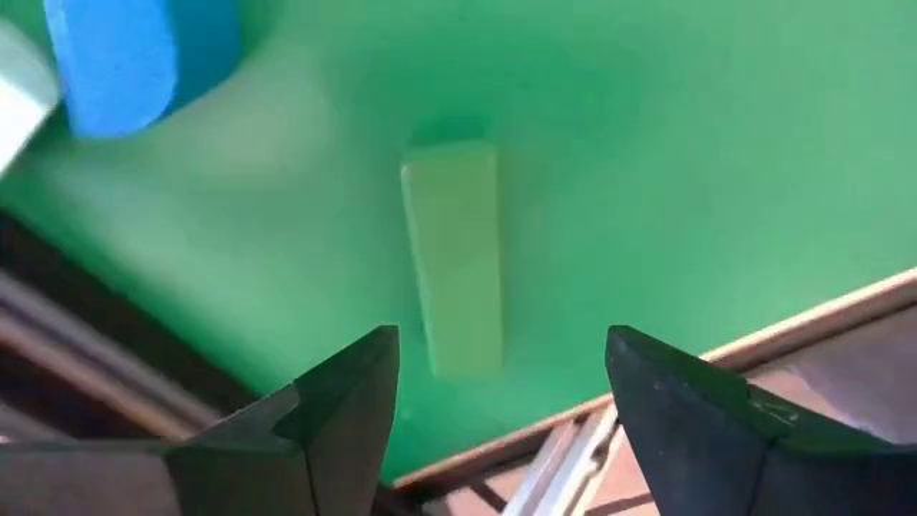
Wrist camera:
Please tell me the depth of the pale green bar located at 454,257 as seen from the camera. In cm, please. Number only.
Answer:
14
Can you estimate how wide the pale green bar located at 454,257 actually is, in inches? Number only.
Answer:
1
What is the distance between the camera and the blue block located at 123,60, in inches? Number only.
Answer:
3
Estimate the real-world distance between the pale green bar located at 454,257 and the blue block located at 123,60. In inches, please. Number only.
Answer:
4
